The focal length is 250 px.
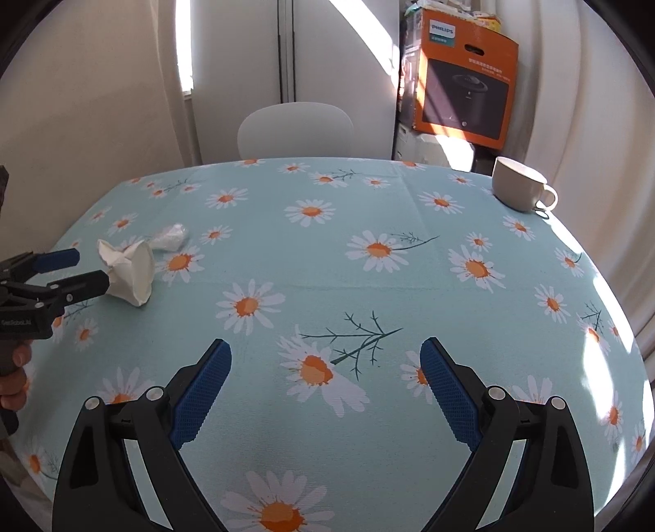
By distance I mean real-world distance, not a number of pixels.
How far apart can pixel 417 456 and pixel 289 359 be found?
105mm

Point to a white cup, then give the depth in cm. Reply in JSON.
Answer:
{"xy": [518, 184], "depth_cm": 29.1}

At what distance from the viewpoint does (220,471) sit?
0.338 ft

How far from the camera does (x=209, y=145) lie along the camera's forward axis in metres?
1.093

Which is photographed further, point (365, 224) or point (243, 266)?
point (365, 224)

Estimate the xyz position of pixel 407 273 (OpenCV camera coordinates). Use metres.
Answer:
(0.077, 0.000, 0.218)

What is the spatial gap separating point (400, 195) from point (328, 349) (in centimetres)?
25.0

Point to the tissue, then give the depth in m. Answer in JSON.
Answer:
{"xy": [131, 272], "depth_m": 0.166}

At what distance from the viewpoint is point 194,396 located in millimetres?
74

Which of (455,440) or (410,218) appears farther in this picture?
(410,218)

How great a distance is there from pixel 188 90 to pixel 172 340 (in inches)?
51.84

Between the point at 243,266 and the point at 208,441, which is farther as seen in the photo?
the point at 243,266

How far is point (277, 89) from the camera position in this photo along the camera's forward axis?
91.2cm

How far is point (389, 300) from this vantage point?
19.6cm

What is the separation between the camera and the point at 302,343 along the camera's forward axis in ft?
0.558

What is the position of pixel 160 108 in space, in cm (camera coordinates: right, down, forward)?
(-52.3, -53.7, 55.8)

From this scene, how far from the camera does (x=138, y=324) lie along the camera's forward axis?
0.575ft

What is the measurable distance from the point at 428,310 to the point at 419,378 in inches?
2.35

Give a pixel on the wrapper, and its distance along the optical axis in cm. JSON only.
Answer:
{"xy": [170, 237], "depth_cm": 23.9}

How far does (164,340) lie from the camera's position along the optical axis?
0.166m

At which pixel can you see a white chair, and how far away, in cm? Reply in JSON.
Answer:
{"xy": [295, 131], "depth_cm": 73.1}
